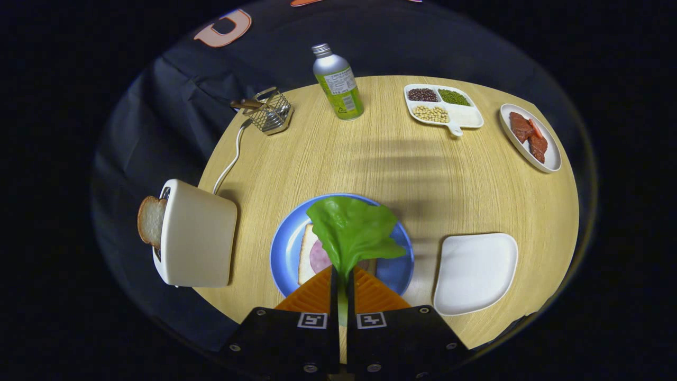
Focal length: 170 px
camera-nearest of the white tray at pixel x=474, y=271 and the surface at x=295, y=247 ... white tray at pixel x=474, y=271
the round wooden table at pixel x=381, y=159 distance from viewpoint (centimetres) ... 27.9
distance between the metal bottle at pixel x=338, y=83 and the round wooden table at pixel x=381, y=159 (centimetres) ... 16.7
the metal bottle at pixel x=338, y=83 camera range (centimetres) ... 23.0
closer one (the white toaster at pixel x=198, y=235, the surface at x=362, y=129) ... white toaster at pixel x=198, y=235
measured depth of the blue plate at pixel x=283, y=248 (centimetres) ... 25.4
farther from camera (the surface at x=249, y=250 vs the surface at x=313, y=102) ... surface at x=313, y=102
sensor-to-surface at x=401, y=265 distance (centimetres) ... 19.6
